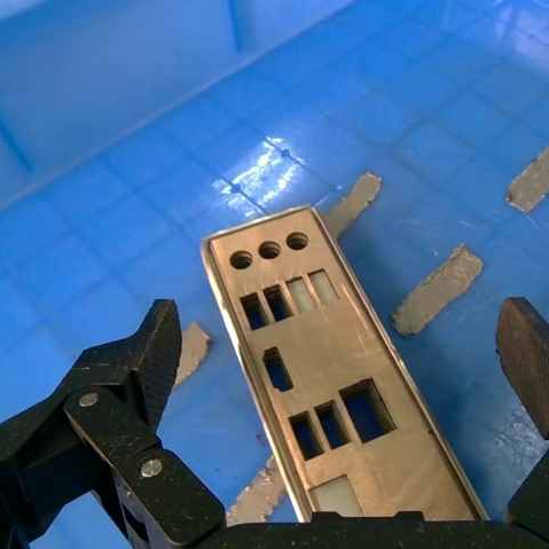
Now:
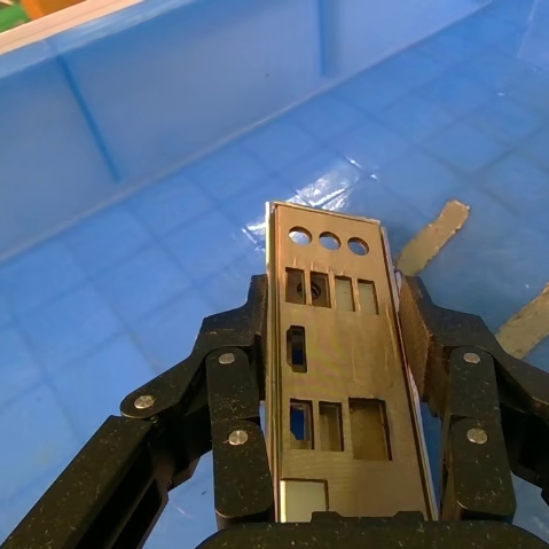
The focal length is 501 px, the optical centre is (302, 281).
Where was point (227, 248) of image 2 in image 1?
[147, 232]
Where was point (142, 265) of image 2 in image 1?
[60, 255]
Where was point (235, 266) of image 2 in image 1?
[153, 250]
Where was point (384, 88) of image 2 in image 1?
[302, 63]
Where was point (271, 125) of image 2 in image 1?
[188, 105]
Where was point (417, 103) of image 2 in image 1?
[334, 76]
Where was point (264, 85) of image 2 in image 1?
[176, 65]
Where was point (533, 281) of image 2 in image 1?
[441, 248]
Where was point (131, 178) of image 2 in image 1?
[44, 167]
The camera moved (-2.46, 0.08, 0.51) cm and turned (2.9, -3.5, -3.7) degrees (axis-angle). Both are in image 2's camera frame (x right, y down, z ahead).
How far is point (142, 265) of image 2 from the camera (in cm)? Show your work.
In image 1: (60, 255)
Lens distortion: small
With the camera's turn undone = (60, 255) rotated by (-2.9, 3.5, 3.7) degrees = (98, 267)
Parallax in x = 98 − 142 = -44 px
Pixels from centre = 98 − 302 = -204 px
Depth = (focal length × move right − pixels from centre × move ahead) / parallax = (501 × (-2.46) − (-204) × 0.51) / (-44) = (-1232.46 − (-104.04)) / (-44) = -1128.42 / (-44) = 25.6 cm
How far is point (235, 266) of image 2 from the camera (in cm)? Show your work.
In image 1: (153, 250)
Lens distortion: small
With the camera's turn undone = (153, 250) rotated by (-2.9, 3.5, 3.7) degrees = (187, 267)
Parallax in x = 187 − 235 = -48 px
Pixels from centre = 187 − 302 = -115 px
Depth = (focal length × move right − pixels from centre × move ahead) / parallax = (501 × (-2.46) − (-115) × 0.51) / (-48) = (-1232.46 − (-58.65)) / (-48) = -1173.81 / (-48) = 24.5 cm
